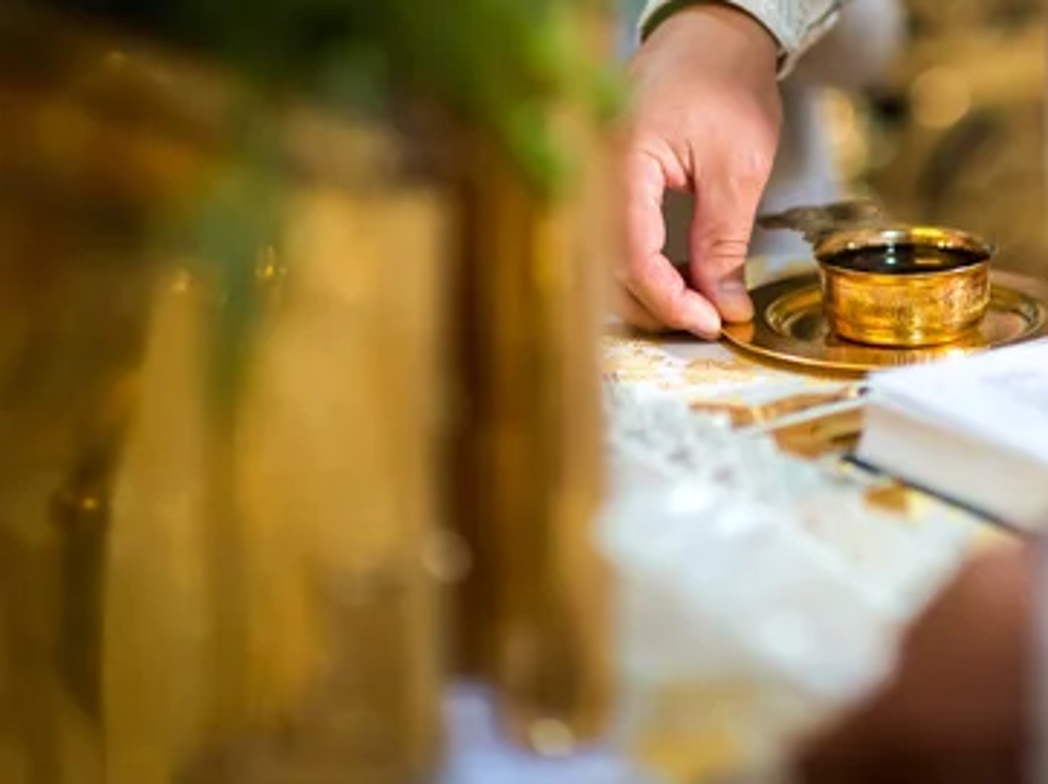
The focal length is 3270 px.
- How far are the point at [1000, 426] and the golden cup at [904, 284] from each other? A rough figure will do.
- 22 cm
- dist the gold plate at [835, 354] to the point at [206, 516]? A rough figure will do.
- 40 cm
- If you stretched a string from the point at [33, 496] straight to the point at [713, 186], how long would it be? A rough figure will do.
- 50 cm
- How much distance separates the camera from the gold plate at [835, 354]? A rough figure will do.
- 141 cm
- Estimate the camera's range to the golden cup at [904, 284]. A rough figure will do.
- 141 cm
